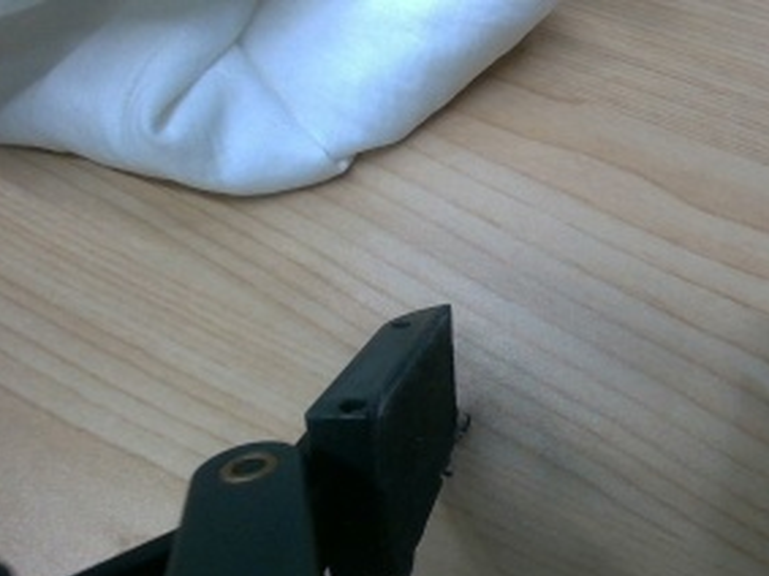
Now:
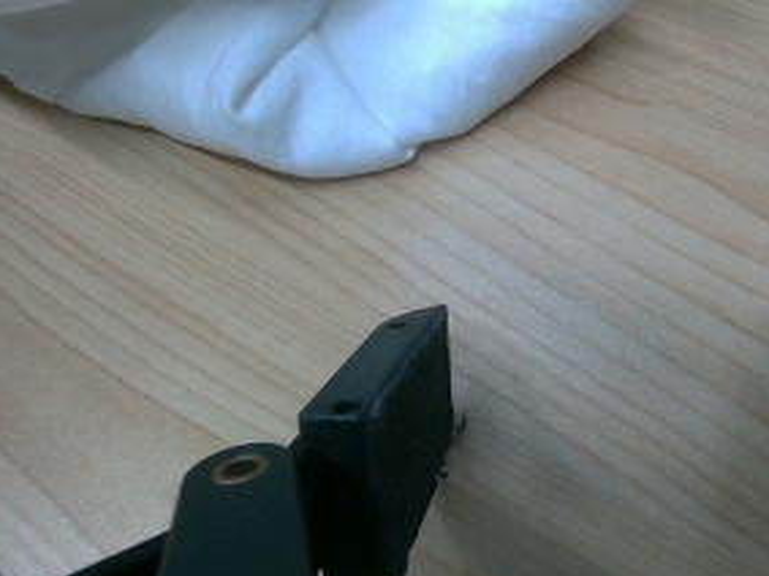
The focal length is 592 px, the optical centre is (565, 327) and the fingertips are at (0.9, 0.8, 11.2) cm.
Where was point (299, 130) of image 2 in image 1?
[226, 147]
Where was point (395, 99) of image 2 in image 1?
[323, 110]
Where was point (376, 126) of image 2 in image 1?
[305, 139]
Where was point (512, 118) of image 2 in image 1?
[445, 123]
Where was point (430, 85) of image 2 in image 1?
[358, 95]
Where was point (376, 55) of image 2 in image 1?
[301, 68]
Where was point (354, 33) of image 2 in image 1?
[279, 47]
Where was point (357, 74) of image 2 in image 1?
[283, 88]
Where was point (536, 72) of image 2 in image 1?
[468, 76]
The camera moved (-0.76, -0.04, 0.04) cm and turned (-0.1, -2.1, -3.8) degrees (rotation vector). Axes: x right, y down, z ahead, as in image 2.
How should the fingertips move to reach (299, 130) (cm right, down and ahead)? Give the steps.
In image 1: (226, 147)
Lens distortion: small
With the camera's turn undone = (226, 147) rotated by (0.1, 2.1, 3.8) degrees = (266, 128)
Parallax in x = 266 - 299 = -33 px
Pixels from centre = 266 - 565 = -299 px
Depth = (focal length × move right - pixels from centre × move ahead) / parallax = (592 × (-0.76) - (-299) × 0.04) / (-33) = (-449.92 - (-11.96)) / (-33) = -437.96 / (-33) = 13.3 cm
Right of the camera = (x - centre x) × depth / focal length = (299 - 565) × 13.3 / 592 = -6.0 cm
Down from the camera = (y - centre y) × depth / focal length = (130 - 327) × 13.3 / 592 = -4.4 cm
From the fingertips = (right, down, depth) - fingertips = (-6.0, -4.4, 13.3) - (0.9, 0.8, 11.2) = (-6.9, -5.2, 2.1) cm
Would closing now pinch that exact spot? no
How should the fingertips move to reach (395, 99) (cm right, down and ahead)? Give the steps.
In image 1: (323, 110)
Lens distortion: small
With the camera's turn undone = (323, 110) rotated by (0.1, 2.1, 3.8) degrees = (362, 97)
Parallax in x = 362 - 395 = -33 px
Pixels from centre = 362 - 565 = -203 px
Depth = (focal length × move right - pixels from centre × move ahead) / parallax = (592 × (-0.76) - (-203) × 0.04) / (-33) = (-449.92 - (-8.12)) / (-33) = -441.8 / (-33) = 13.4 cm
Right of the camera = (x - centre x) × depth / focal length = (395 - 565) × 13.4 / 592 = -3.8 cm
Down from the camera = (y - centre y) × depth / focal length = (99 - 327) × 13.4 / 592 = -5.2 cm
From the fingertips = (right, down, depth) - fingertips = (-3.8, -5.2, 13.4) - (0.9, 0.8, 11.2) = (-4.7, -6.0, 2.2) cm
Would closing now pinch that exact spot? no
